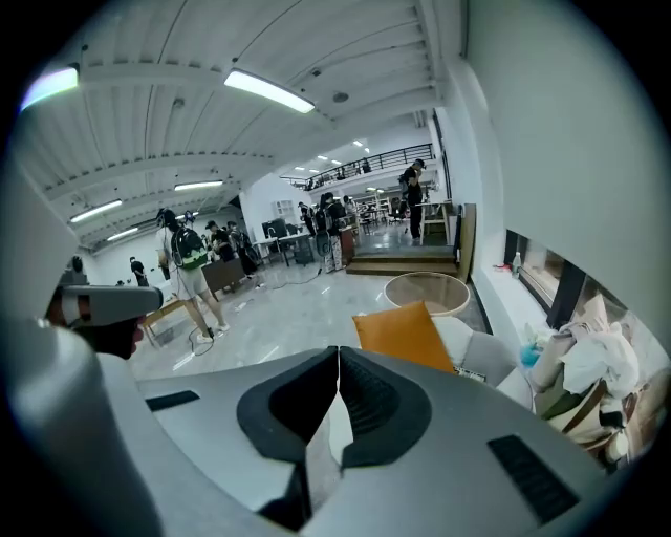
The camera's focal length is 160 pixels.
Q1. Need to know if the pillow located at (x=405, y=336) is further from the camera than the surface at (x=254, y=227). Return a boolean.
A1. False

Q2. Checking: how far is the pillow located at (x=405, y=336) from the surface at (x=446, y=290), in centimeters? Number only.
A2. 77.7

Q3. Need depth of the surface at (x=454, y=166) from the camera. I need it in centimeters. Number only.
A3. 203.6

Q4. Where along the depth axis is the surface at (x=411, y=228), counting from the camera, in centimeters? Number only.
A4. 310.7

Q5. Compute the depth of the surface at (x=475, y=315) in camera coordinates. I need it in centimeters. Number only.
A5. 119.9

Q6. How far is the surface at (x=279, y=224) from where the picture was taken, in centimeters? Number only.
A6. 453.2

